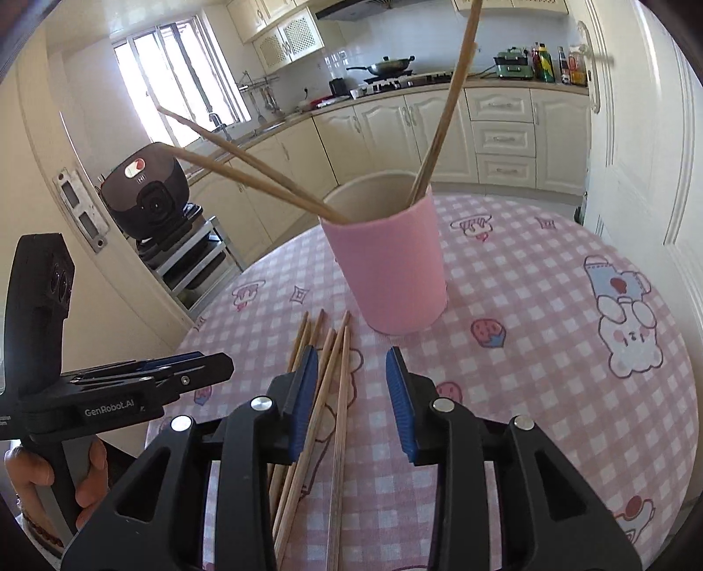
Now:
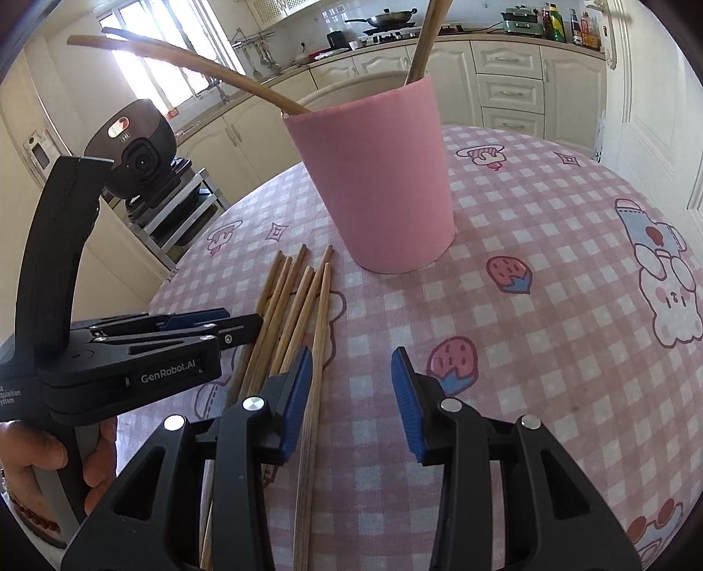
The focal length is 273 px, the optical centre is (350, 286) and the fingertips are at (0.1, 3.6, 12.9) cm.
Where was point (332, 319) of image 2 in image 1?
[352, 370]
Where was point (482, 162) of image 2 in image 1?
[471, 233]
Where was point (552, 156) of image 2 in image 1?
[533, 222]
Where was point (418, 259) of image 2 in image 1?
[419, 324]
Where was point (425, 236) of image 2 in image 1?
[423, 307]
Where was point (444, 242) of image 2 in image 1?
[438, 310]
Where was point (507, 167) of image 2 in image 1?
[492, 237]
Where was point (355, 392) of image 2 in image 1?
[373, 423]
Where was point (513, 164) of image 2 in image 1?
[498, 233]
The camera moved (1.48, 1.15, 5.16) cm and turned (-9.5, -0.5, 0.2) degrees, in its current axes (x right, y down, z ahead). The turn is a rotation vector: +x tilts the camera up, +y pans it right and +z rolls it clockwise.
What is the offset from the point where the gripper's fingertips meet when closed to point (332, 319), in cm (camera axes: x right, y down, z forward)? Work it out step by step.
Same point in image 1: (352, 370)
Lens distortion: small
Without the rotation = (352, 370) rotated by (9.5, 0.5, -0.2) degrees = (354, 322)
Shift in x = 354 − 332 = 22 px
Pixels from centre = 354 − 350 = 4 px
Depth = (focal length × move right − pixels from centre × move ahead) ÷ shift = (273 × 1.48 − 4 × 5.16) ÷ 22 = (404.04 − 20.64) ÷ 22 = 383.4 ÷ 22 = 17.4 cm
Right of the camera = (x − centre x) × depth ÷ focal length = (332 − 350) × 17.4 ÷ 273 = -1.1 cm
Down from the camera = (y − centre y) × depth ÷ focal length = (319 − 286) × 17.4 ÷ 273 = 2.1 cm
Offset = (right, down, depth) − fingertips = (-1.1, 2.1, 17.4) − (0.1, 3.6, 12.9) = (-1.2, -1.5, 4.5) cm
Would the fingertips close on that exact spot? no
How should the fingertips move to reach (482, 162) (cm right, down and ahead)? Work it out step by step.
Same point in image 1: (471, 233)
Lens distortion: too large to triangulate
Depth by eye ≈ 21.5 cm
Right of the camera ≈ 12.4 cm
Down from the camera ≈ -11.6 cm
Offset = (right, down, depth) − fingertips = (12.4, -11.6, 21.5) − (0.1, 3.6, 12.9) = (12.3, -15.2, 8.6) cm
Would the fingertips close on that exact spot? no
